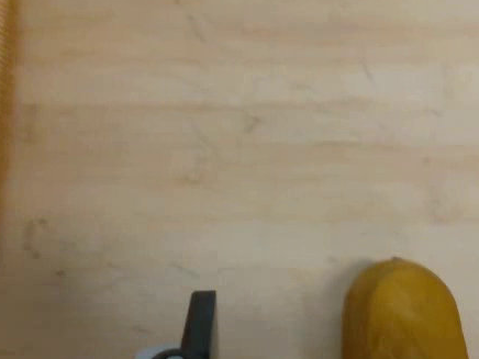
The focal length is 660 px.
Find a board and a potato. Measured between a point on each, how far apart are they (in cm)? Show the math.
Board: pixel (286, 133), depth ~ 37.0 cm
Potato: pixel (407, 338), depth ~ 28.3 cm
Gap across the image ~ 11.1 cm
Depth gap = 37.0 - 28.3 = 8.7 cm
Distance = sqrt(gap across the image**2 + depth gap**2) = sqrt(11.1**2 + 8.7**2) = 14.1 cm
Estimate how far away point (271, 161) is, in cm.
36.6
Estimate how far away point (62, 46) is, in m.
0.387
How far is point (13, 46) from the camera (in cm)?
38.7
